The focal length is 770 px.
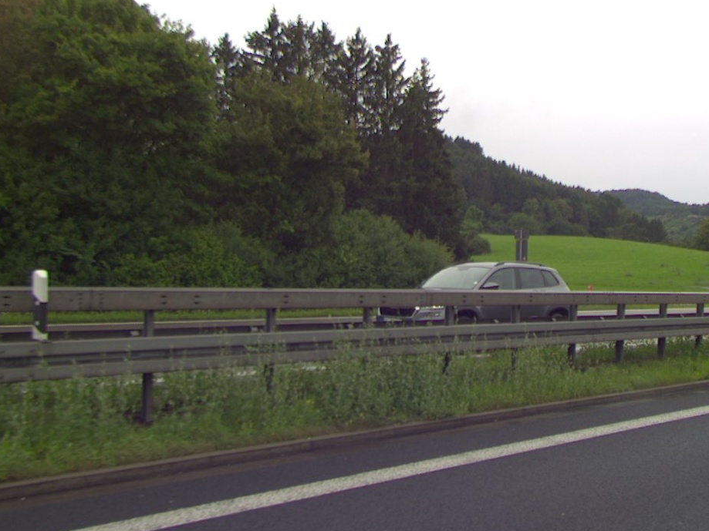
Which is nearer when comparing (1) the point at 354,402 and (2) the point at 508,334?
(1) the point at 354,402

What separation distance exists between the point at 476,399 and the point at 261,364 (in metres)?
2.64

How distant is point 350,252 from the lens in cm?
2840

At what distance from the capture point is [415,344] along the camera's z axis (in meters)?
8.72

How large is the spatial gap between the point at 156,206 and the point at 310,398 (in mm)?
18504

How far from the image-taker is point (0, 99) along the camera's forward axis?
858 inches

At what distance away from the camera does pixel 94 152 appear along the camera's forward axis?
23.7 metres

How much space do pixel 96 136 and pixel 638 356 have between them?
17.2 meters

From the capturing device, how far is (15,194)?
22.5m

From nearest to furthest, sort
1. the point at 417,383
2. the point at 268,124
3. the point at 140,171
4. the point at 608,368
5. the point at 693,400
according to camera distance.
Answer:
the point at 417,383 < the point at 693,400 < the point at 608,368 < the point at 140,171 < the point at 268,124

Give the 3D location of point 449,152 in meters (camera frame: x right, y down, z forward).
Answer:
(7.80, -8.88, 62.36)

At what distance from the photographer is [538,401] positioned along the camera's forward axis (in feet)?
29.5

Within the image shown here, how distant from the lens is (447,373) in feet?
29.3

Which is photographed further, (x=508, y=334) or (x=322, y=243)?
(x=322, y=243)

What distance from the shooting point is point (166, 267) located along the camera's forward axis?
2472cm

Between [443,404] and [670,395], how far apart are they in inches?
165

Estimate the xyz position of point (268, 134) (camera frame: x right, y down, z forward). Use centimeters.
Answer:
(-296, -440, 2712)

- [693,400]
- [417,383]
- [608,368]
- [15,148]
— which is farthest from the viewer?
[15,148]

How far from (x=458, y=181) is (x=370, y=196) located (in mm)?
7729

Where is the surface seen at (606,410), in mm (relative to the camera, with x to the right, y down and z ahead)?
(2962, 1631, 8757)

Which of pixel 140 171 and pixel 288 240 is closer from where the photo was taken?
pixel 140 171

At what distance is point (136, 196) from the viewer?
24.4 metres

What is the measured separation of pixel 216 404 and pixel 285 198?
2177cm
